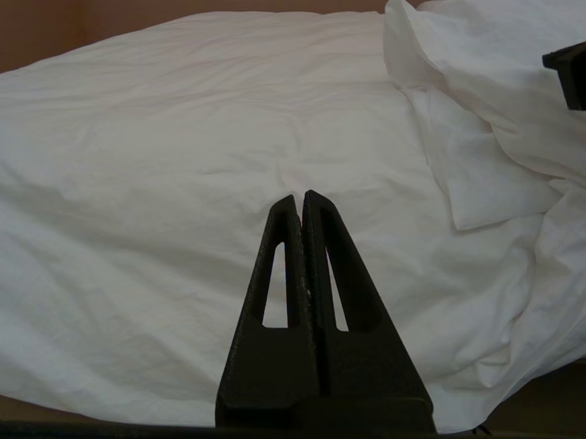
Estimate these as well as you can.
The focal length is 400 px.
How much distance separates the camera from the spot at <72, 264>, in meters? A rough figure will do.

0.47 m

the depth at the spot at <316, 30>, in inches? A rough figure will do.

49 in

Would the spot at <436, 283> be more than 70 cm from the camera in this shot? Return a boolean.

false

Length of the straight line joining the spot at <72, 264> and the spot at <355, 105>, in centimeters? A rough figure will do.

42 cm

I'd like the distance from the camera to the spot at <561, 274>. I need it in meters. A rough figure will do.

0.43 m

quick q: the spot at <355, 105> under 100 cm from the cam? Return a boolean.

true

